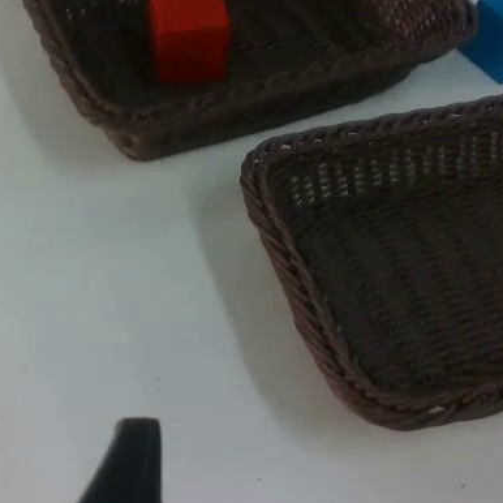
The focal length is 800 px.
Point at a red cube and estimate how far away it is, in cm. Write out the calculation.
Position in the image: (189, 17)
Endpoints: (153, 35), (230, 28)
Apparent size = √((230 - 153)² + (35 - 28)²) = 77 px
True size ≈ 5.2 cm
Depth = focal length × true size / apparent size = 800 × 5.2 / 77 = 54.0 cm
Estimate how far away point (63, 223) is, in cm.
52.4
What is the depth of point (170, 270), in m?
0.507
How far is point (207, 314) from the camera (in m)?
0.489
